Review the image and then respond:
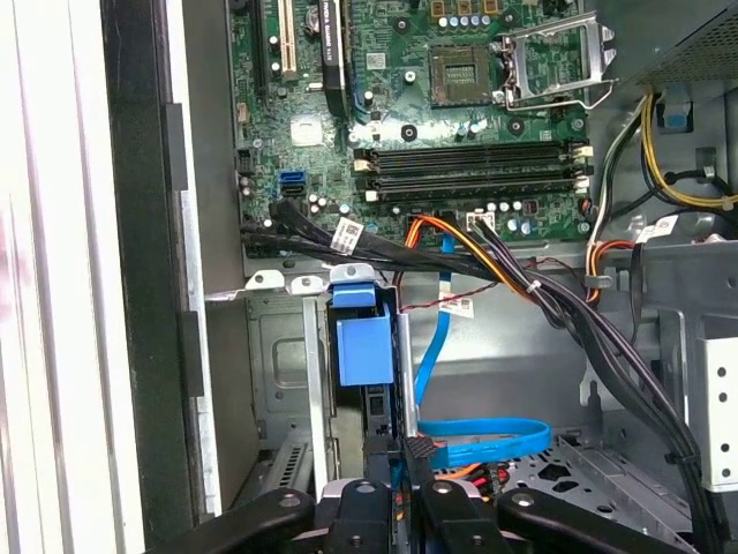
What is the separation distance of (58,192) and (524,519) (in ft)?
0.594

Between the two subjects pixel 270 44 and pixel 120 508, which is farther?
pixel 270 44

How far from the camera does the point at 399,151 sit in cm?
31.5

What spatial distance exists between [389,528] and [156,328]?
11.0 cm

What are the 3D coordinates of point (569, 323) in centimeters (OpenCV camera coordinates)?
(11.4, 2.3, 25.7)

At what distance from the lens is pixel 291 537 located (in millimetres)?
104

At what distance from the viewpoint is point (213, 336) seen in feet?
0.813

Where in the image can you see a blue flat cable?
[489,449]

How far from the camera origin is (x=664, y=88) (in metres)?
0.297

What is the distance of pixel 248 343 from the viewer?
0.332 m

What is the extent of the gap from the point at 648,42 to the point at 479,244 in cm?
14.8

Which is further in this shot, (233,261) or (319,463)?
(233,261)

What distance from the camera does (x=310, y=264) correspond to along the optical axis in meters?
0.328

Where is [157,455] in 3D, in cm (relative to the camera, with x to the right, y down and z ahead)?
(-7.5, 6.2, 16.4)

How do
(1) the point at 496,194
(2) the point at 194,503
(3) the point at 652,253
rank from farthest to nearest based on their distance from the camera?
(1) the point at 496,194 > (3) the point at 652,253 > (2) the point at 194,503

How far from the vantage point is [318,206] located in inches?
12.43

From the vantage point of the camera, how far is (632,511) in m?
0.235

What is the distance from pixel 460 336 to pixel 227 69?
251 mm
